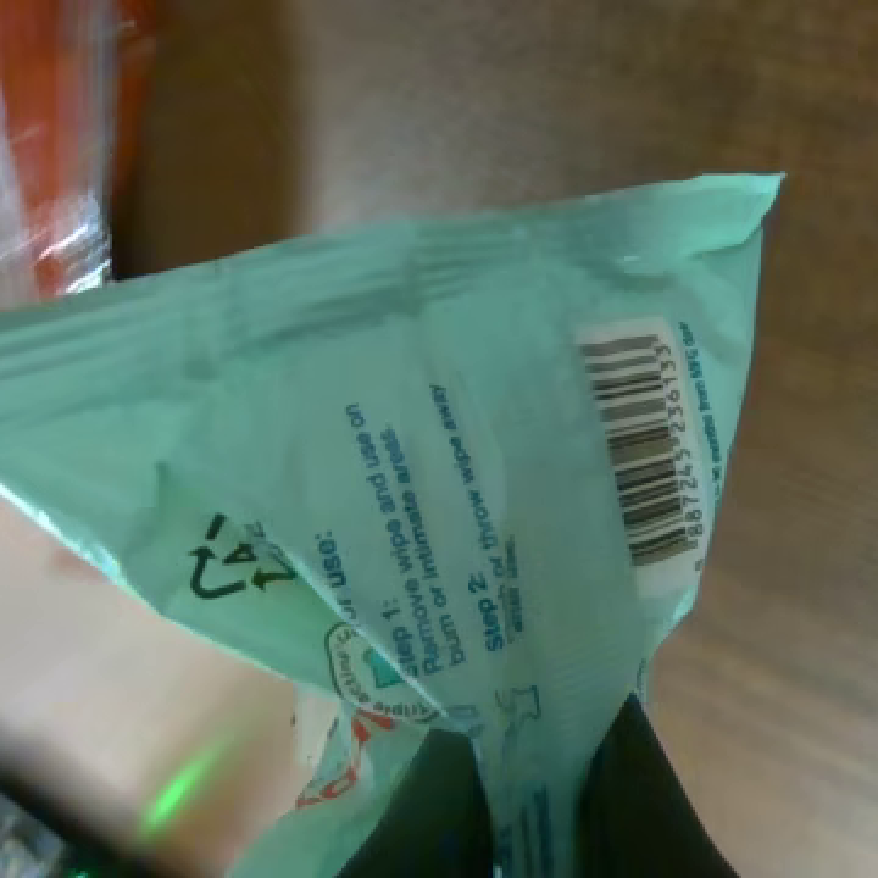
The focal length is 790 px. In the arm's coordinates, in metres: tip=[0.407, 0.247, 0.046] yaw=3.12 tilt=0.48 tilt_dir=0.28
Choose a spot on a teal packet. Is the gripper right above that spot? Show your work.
Teal packet: at (369, 435)
Where the gripper would land: (678, 491)
Gap right in the image ≈ -0.018 m
Gap up in the image ≈ 0.038 m
Image right, in the arm's axes = (cos(yaw), sin(yaw)) = (cos(3.12), sin(3.12)) = (-1.000, 0.022)
Image up, in the arm's axes = (-sin(yaw), cos(yaw)) = (-0.022, -1.000)
Move = gap right × image right + gap up × image up = -0.018 × (-1.000, 0.022) + 0.038 × (-0.022, -1.000) = (0.017, -0.038) m
New position = tip + move = (0.407, 0.247) + (0.017, -0.038) = (0.424, 0.209) m
Distance to move = √(0.017² + (-0.038)²) = 0.042 m
Lined up (within 0.02 m)? 0.042 ≥ 0.02, so no
